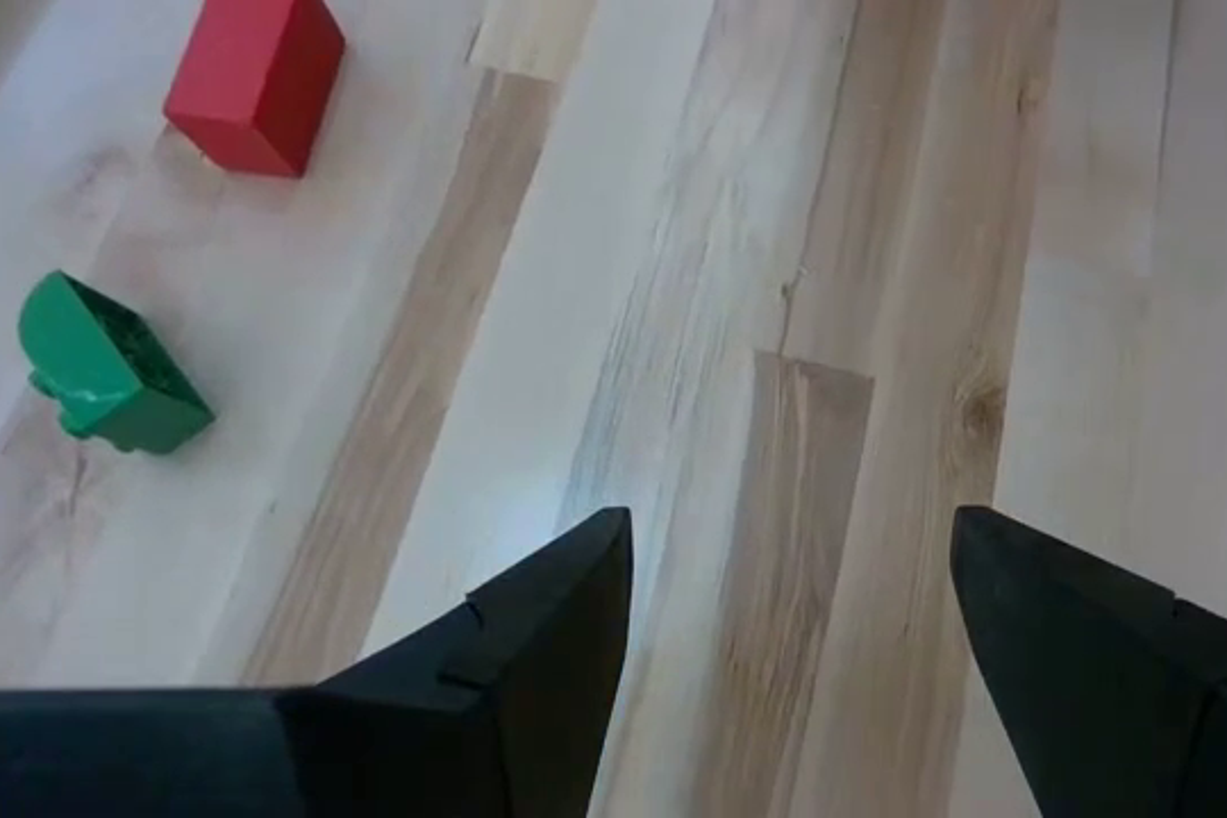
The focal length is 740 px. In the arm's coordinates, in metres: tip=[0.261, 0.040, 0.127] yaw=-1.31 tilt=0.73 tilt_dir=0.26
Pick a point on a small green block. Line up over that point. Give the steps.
Small green block: pixel (107, 371)
Going straight down, the gripper lands at: (756, 630)
Gap right in the image ≈ -0.181 m
Gap up in the image ≈ 0.064 m
Image right, in the arm's axes = (cos(yaw), sin(yaw)) = (cos(-1.31), sin(-1.31)) = (0.258, -0.966)
Image up, in the arm's axes = (-sin(yaw), cos(yaw)) = (0.966, 0.258)
Move = gap right · image right + gap up · image up = -0.181 · (0.258, -0.966) + 0.064 · (0.966, 0.258) = (0.015, 0.191) m
Goal = tip + move = (0.261, 0.040) + (0.015, 0.191) = (0.276, 0.231) m
Distance to move = √(0.015² + 0.191²) = 0.192 m
Already lined up (within 0.02 m)? 0.192 ≥ 0.02, so no
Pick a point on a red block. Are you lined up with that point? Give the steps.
Red block: pixel (264, 53)
Going straight down, the gripper lands at: (756, 630)
Gap right in the image ≈ -0.158 m
Gap up in the image ≈ 0.173 m
Image right, in the arm's axes = (cos(yaw), sin(yaw)) = (cos(-1.31), sin(-1.31)) = (0.258, -0.966)
Image up, in the arm's axes = (-sin(yaw), cos(yaw)) = (0.966, 0.258)
Move = gap right · image right + gap up · image up = -0.158 · (0.258, -0.966) + 0.173 · (0.966, 0.258) = (0.126, 0.197) m
Goal = tip + move = (0.261, 0.040) + (0.126, 0.197) = (0.387, 0.237) m
Distance to move = √(0.126² + 0.197²) = 0.234 m
Lined up (within 0.02 m)? 0.234 ≥ 0.02, so no
